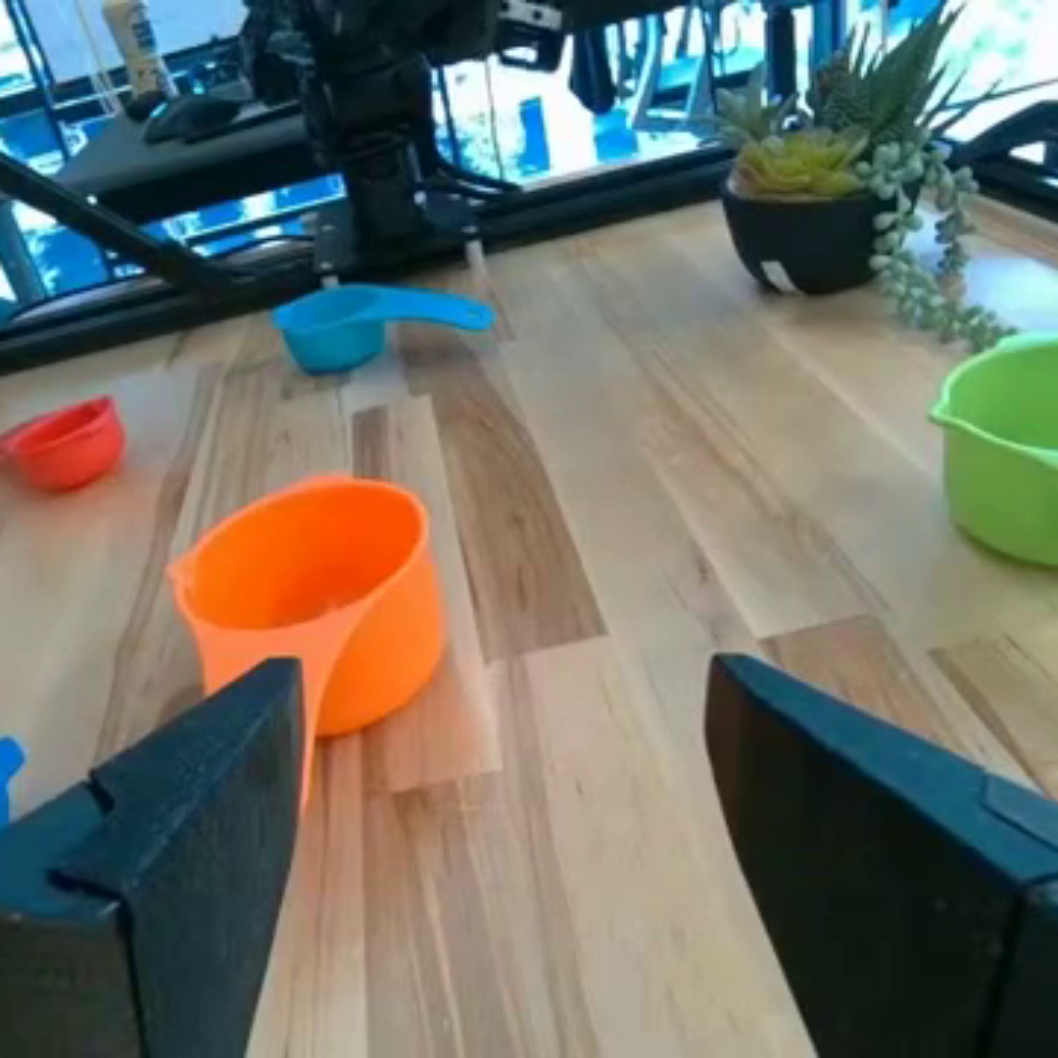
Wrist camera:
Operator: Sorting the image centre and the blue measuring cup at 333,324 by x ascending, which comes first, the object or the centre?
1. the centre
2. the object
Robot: 2
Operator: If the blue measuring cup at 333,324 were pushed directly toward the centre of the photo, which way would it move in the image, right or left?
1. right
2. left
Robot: 1
